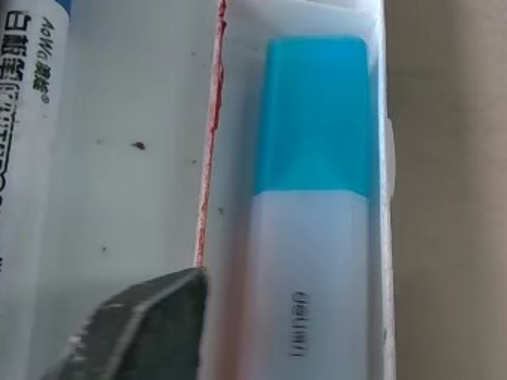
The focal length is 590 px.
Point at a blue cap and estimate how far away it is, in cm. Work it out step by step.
Pixel: (317, 141)
Endpoints: (262, 114), (371, 117)
Apparent span = sqrt((371 - 262)^2 + (117 - 114)^2) = 109 px
True span ≈ 2.2 cm
Distance from the camera = focal length * true span / apparent span = 590 * 2.2 / 109 = 11.9 cm
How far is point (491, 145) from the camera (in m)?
0.148
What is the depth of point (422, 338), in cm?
12.5
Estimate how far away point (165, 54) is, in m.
0.135
